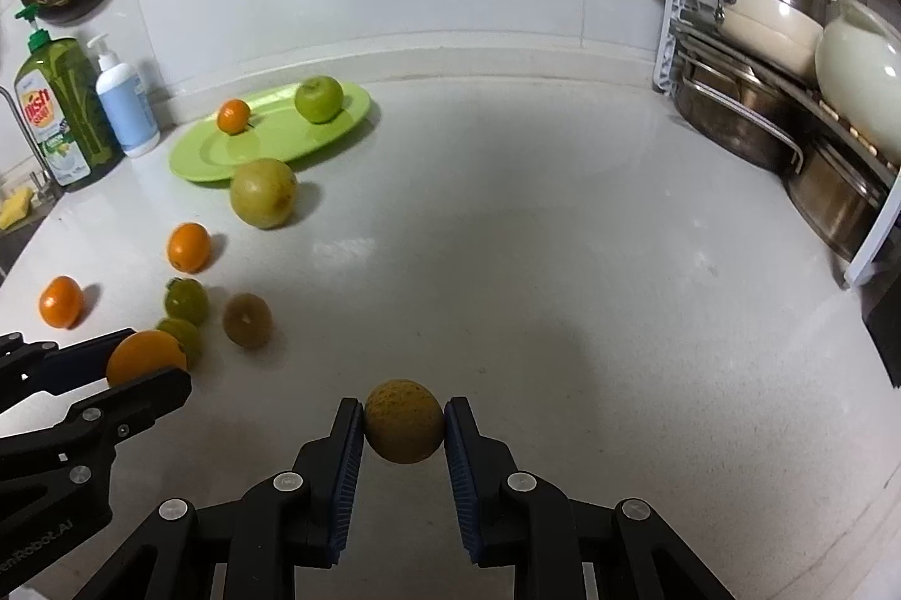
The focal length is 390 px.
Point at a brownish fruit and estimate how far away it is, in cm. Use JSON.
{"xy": [404, 421], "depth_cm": 11.0}
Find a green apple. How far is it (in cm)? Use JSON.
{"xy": [319, 100], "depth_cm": 33.2}
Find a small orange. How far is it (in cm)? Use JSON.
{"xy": [233, 116], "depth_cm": 35.4}
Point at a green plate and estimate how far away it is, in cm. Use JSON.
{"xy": [272, 142], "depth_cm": 35.2}
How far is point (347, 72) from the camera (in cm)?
43.3
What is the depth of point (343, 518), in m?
0.074
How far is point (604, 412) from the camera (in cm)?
16.1
